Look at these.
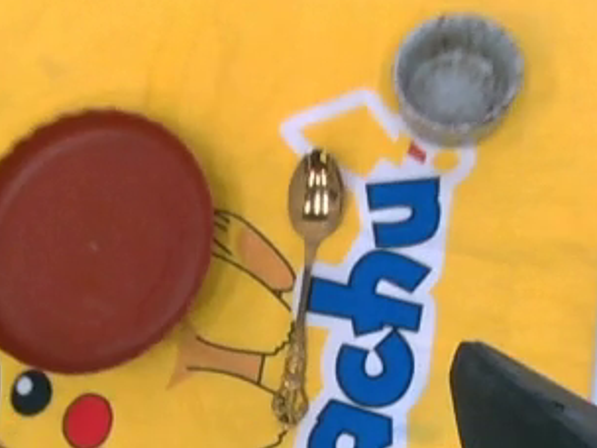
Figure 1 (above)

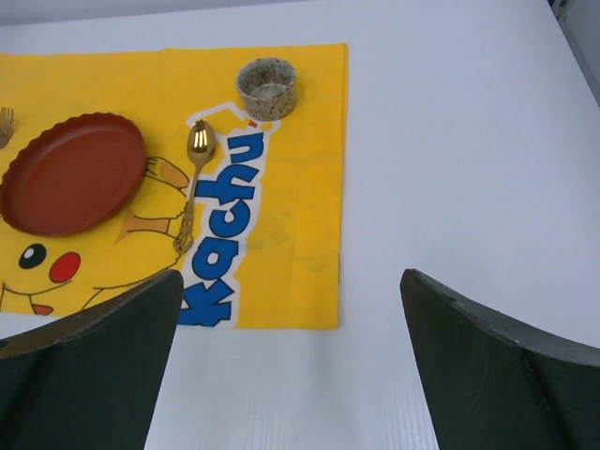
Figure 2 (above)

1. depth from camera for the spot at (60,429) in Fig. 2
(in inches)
2.9 in.
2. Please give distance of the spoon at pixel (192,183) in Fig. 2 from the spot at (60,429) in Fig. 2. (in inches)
14.0 in.
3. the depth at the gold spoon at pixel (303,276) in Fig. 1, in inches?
18.1 in.
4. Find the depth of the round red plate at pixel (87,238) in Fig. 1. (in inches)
19.3 in.
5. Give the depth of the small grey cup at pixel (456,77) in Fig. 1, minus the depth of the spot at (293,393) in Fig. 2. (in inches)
6.6 in.
